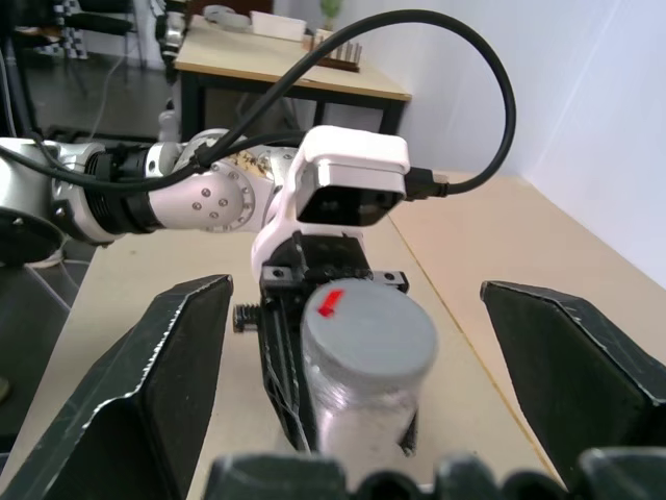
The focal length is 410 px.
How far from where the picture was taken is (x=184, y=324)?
0.071 m

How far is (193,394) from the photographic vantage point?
7.5 cm

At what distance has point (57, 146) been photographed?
10.43 inches

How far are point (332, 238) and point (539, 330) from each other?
138 mm

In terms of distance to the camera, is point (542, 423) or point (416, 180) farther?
point (416, 180)

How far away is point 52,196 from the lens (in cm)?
25.6

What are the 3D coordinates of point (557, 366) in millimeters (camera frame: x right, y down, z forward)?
(42, 21, 75)

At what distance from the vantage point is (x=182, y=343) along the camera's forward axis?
0.228 feet

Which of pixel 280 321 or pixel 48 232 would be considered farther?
pixel 48 232

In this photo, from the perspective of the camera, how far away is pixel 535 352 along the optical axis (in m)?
0.082

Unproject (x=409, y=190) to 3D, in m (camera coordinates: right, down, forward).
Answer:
(0.038, -0.028, 0.194)

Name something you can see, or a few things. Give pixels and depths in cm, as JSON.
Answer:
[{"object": "lid", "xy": [369, 332], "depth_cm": 13.1}]

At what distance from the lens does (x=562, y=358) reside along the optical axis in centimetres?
7.4

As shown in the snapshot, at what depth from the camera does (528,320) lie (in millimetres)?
85

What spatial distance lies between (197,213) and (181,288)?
0.188 metres

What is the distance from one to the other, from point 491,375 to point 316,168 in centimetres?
33.7

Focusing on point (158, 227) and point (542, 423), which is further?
point (158, 227)

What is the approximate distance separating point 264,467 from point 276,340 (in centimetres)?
12.1
